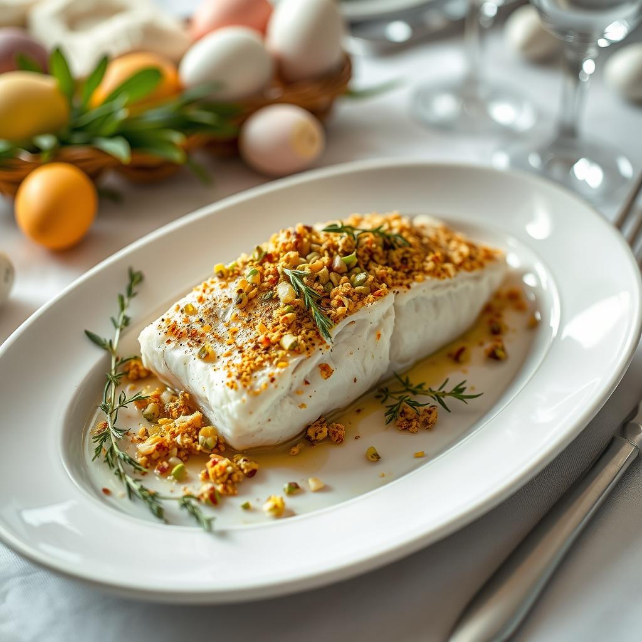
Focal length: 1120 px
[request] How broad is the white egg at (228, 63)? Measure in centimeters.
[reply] 4.1 cm wide.
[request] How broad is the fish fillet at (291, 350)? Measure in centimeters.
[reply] 7.9 cm wide.
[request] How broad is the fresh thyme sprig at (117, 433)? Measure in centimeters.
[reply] 2.8 cm wide.
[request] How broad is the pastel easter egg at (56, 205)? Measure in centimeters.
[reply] 4.4 cm wide.
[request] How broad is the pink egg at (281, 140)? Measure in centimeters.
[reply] 3.8 cm wide.
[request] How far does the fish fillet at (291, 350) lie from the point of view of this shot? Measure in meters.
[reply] 0.464 m from the camera.
